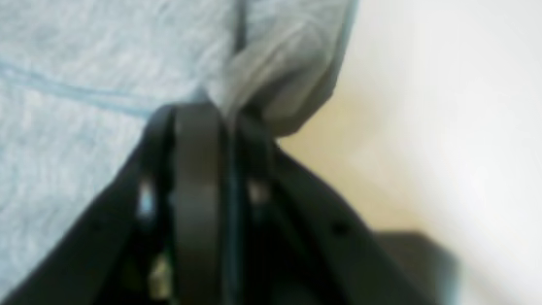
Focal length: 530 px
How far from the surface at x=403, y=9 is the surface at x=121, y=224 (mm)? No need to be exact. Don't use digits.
Seventy-four millimetres.
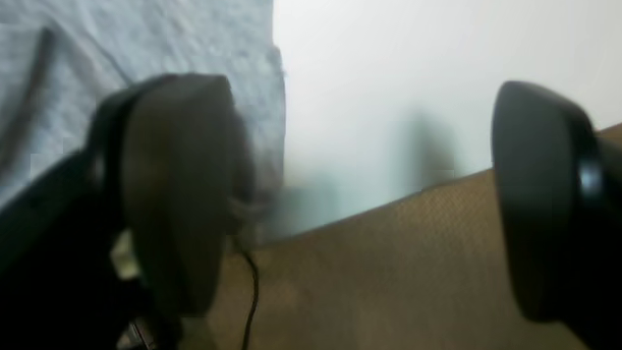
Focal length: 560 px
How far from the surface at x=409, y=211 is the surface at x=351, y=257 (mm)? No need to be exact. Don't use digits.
One hundred forty-eight millimetres.
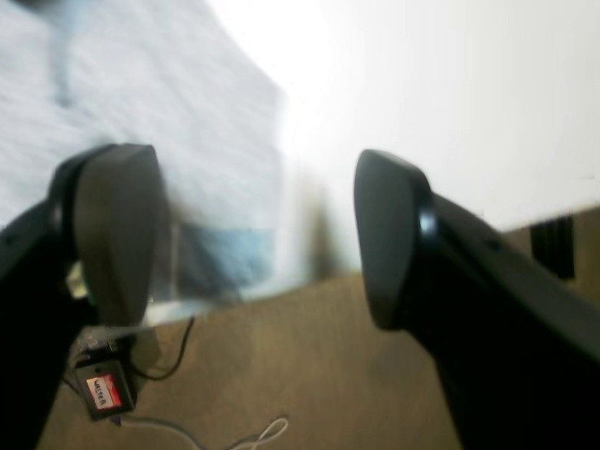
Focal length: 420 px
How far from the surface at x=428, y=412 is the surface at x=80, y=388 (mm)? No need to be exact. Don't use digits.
One thousand three millimetres.
